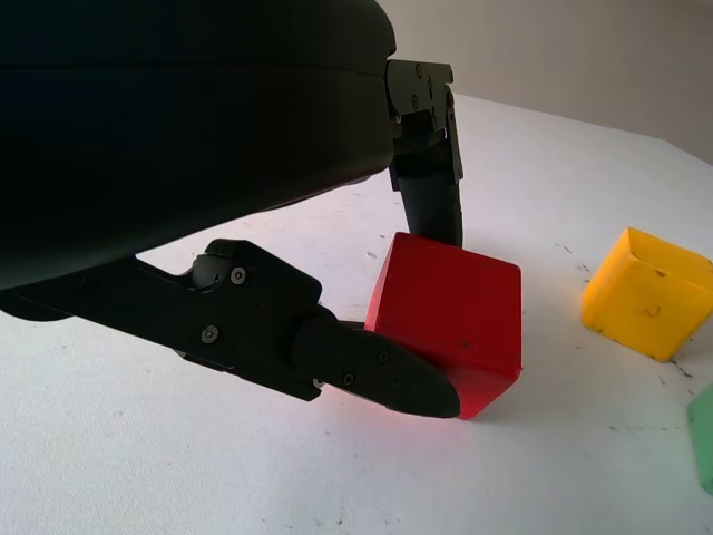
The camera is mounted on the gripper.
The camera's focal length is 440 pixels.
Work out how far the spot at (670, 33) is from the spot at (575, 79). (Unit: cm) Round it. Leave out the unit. 12
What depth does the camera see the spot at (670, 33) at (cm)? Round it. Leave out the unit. 56
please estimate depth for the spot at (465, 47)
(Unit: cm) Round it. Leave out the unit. 59
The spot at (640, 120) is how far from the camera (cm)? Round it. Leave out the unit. 62
